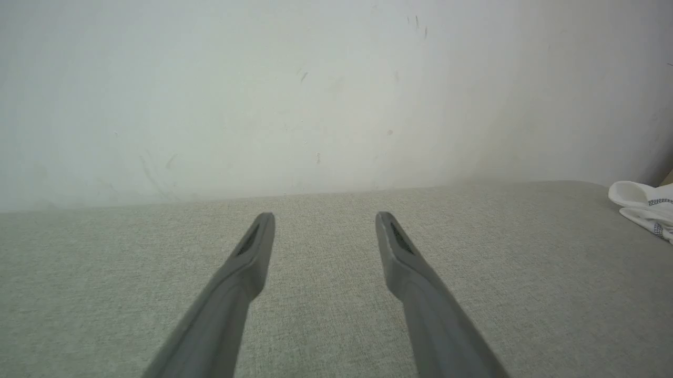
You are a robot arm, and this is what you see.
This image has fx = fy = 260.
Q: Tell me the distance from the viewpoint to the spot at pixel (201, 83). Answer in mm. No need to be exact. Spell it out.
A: three hundred forty-six millimetres
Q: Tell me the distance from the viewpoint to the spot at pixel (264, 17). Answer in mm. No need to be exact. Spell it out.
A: three hundred twenty-three millimetres
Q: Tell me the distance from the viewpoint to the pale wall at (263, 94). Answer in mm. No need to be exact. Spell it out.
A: three hundred seventy-two millimetres
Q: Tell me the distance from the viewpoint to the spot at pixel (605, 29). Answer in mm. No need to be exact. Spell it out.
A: four hundred forty-seven millimetres
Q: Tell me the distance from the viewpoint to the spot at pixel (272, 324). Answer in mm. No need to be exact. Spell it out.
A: one hundred fifty-four millimetres
